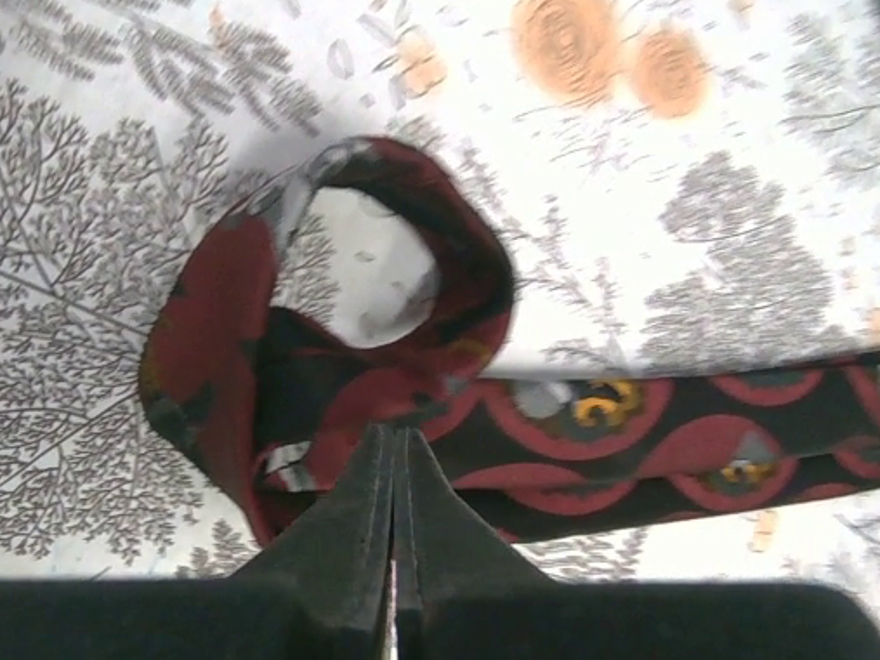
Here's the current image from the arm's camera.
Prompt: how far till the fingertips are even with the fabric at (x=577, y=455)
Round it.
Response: 0.03 metres

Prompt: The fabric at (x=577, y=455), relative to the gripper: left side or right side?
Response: right

